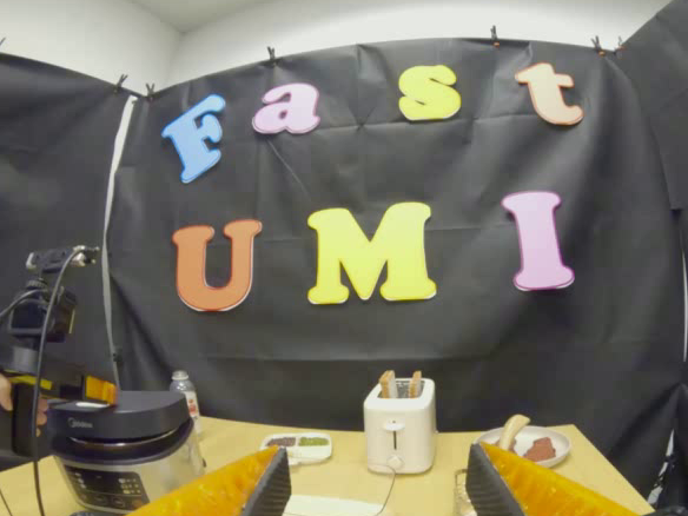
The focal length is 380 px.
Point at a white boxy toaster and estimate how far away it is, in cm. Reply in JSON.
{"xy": [396, 417], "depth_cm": 66.0}
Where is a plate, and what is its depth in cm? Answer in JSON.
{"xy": [533, 432], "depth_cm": 76.1}
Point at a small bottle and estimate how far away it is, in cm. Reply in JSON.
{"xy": [182, 379], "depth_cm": 81.2}
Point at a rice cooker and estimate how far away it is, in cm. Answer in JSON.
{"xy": [103, 438], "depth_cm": 37.4}
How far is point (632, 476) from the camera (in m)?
0.866
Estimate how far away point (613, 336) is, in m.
0.893
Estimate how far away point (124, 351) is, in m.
1.061
